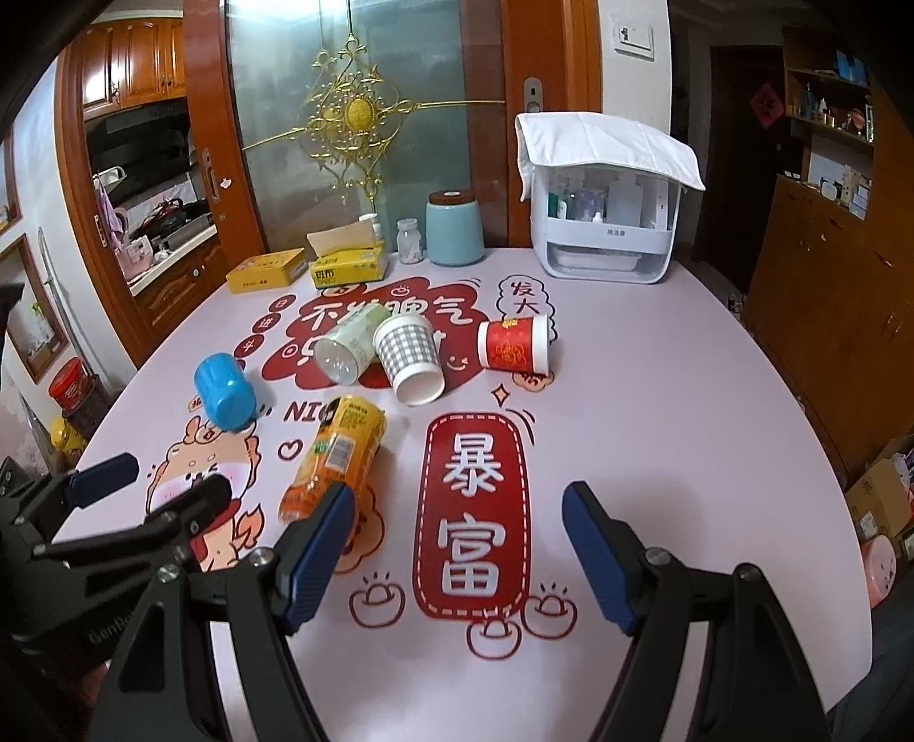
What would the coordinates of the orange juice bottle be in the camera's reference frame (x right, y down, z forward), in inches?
(-3.7, 2.0, 10.3)
